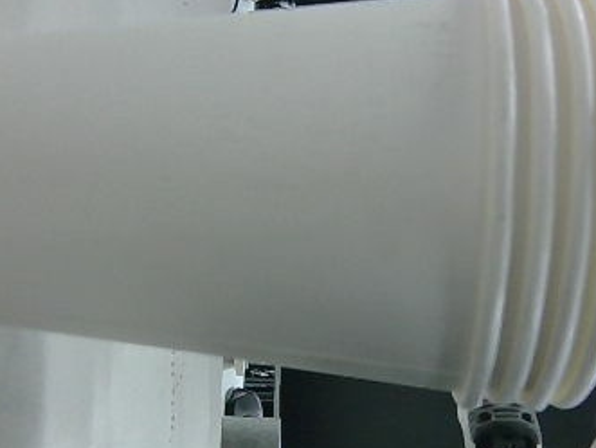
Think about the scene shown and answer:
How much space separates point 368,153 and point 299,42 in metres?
0.02

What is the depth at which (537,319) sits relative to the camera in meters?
0.12

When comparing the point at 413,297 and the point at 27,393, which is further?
the point at 27,393

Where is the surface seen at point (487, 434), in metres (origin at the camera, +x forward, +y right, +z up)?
(0.176, 0.041, -0.045)

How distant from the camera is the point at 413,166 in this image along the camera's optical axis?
0.12 meters

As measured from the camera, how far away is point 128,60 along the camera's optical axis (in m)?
0.14

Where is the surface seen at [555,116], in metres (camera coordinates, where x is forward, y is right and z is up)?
(0.121, 0.037, 0.016)

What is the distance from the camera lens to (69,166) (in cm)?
13.4

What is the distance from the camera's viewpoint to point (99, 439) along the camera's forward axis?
273mm

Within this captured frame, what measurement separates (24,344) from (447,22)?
138mm

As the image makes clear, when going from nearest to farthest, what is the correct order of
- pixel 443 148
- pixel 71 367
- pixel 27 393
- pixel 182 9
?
1. pixel 443 148
2. pixel 27 393
3. pixel 71 367
4. pixel 182 9

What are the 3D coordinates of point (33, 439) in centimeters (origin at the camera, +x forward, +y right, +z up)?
(21.7, -6.9, -5.7)

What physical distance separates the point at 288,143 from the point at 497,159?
0.03 meters

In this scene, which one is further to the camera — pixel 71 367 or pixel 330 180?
pixel 71 367

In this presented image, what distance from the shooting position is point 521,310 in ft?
0.41

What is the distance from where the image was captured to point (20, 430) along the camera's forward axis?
0.21 metres

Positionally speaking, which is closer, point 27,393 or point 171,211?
point 171,211

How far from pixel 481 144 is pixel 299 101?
28mm

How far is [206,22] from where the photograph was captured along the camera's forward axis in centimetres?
14.5

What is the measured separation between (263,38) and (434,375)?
2.42 inches

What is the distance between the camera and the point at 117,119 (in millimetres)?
133

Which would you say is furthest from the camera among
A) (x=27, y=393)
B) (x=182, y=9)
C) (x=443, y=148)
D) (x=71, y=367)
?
(x=182, y=9)
